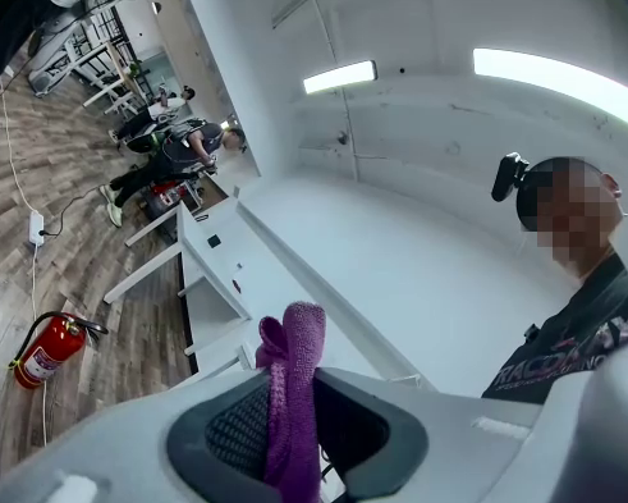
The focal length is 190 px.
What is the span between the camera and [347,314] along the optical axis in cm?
148.0

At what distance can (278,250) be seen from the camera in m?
2.310

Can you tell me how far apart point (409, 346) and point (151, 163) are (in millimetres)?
2752

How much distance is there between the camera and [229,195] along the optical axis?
3845 mm

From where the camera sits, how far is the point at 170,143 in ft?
4.932

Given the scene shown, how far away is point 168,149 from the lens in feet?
4.913

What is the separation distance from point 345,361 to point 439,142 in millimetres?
2300

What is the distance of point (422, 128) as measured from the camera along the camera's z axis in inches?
73.92

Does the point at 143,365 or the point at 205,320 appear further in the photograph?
the point at 205,320

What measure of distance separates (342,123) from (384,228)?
1842 mm

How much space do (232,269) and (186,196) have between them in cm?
316.4

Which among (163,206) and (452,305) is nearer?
(452,305)

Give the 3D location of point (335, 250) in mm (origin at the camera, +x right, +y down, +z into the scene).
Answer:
(212, -14, 1896)

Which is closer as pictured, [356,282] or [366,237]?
[356,282]

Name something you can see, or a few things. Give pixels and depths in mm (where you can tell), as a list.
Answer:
- folded strip (293, 411): 80 mm
- extinguisher (47, 351)

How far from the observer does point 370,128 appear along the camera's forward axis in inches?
94.80

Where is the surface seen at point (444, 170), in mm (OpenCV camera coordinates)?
(1393, -874, 1852)

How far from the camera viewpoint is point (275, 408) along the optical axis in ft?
0.263
